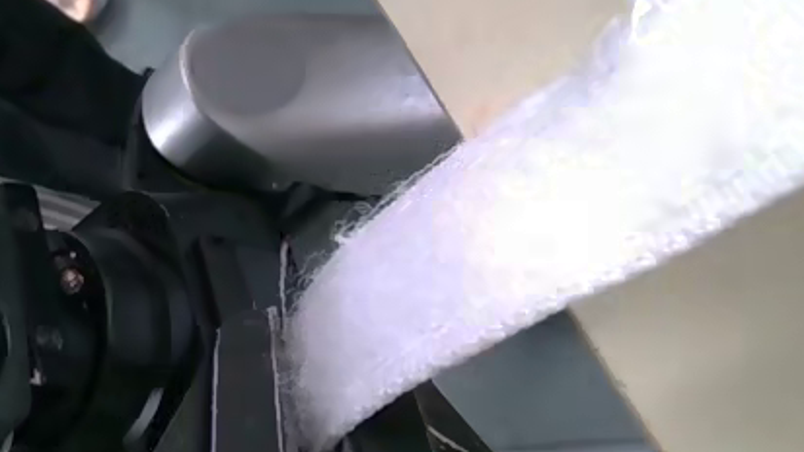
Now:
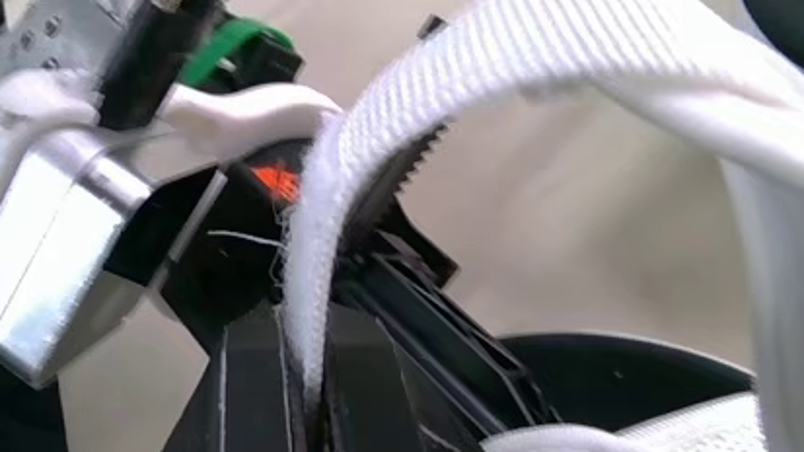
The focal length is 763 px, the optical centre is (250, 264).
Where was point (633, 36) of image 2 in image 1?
moved
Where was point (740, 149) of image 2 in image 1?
moved
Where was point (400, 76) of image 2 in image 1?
moved
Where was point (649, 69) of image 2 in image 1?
moved
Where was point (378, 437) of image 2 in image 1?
on the gripper
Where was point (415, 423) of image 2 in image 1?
on the gripper
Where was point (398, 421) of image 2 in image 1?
on the gripper
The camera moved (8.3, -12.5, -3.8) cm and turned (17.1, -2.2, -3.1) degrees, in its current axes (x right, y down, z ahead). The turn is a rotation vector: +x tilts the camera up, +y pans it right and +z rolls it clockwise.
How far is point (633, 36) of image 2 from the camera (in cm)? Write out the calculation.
Same point in image 1: it moved, so can't triangulate
Estimated depth: about 6.1 cm
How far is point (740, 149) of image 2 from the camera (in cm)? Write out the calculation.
Same point in image 1: it moved, so can't triangulate
Estimated depth: about 6.1 cm
